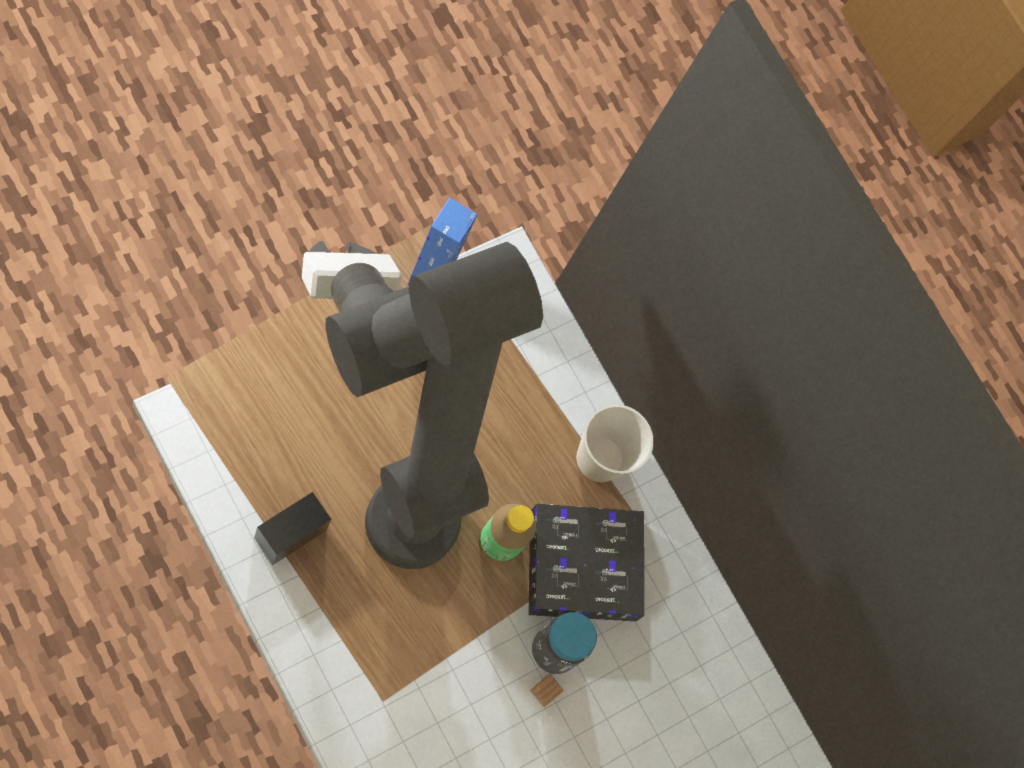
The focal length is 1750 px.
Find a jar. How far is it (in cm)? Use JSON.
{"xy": [564, 643], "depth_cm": 205.4}
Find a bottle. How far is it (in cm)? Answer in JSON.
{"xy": [507, 533], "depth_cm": 207.8}
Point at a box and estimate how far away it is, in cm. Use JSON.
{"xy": [445, 237], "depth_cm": 209.2}
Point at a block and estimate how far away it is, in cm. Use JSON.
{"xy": [546, 690], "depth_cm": 212.2}
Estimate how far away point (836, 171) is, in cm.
192.2
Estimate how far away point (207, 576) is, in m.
2.797
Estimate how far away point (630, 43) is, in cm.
326.6
